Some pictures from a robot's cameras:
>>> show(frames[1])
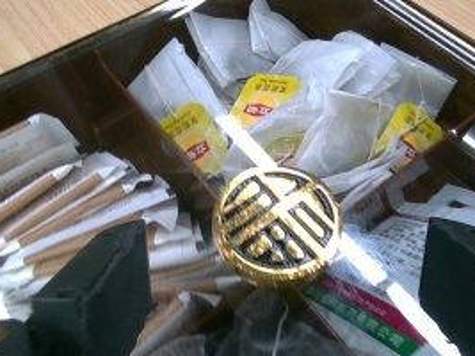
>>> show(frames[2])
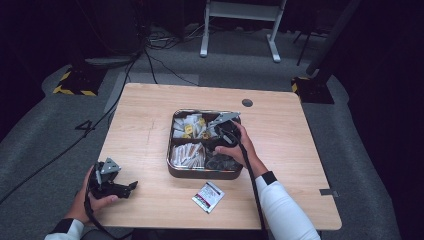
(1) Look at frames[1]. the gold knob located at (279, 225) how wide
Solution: I'd estimate 0.031 metres.
